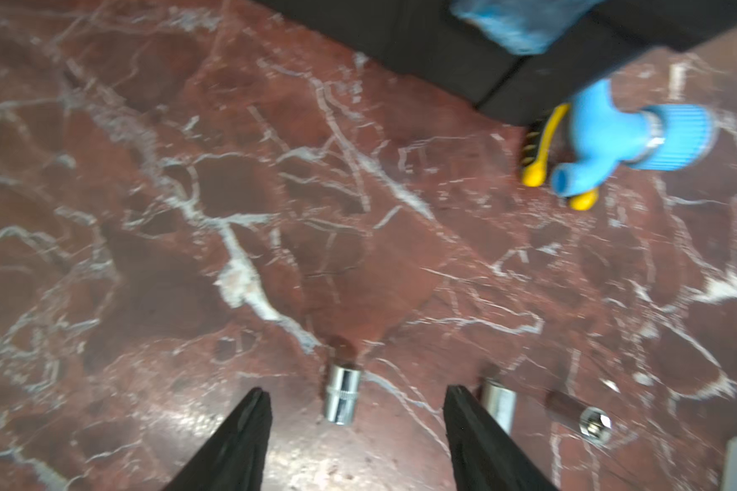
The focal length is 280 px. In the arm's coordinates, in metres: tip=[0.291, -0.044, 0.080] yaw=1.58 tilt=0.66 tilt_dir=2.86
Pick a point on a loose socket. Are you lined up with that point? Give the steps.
Loose socket: pixel (342, 397)
Spot straight below the gripper: (330, 352)
Gap right in the picture ≈ 0.006 m
Gap up in the picture ≈ -0.020 m
Picture right, in the arm's axes = (cos(yaw), sin(yaw)) = (cos(1.58), sin(1.58)) = (-0.009, 1.000)
Picture up, in the arm's axes = (-sin(yaw), cos(yaw)) = (-1.000, -0.009)
Move = gap right * picture right + gap up * picture up = 0.006 * (-0.009, 1.000) + (-0.020) * (-1.000, -0.009) = (0.020, 0.006) m
Target = tip + move = (0.291, -0.044) + (0.020, 0.006) = (0.311, -0.038) m
Length of the move = sqrt(0.020^2 + 0.006^2) = 0.021 m
Lined up (within 0.02 m)? 0.021 >= 0.02, so no
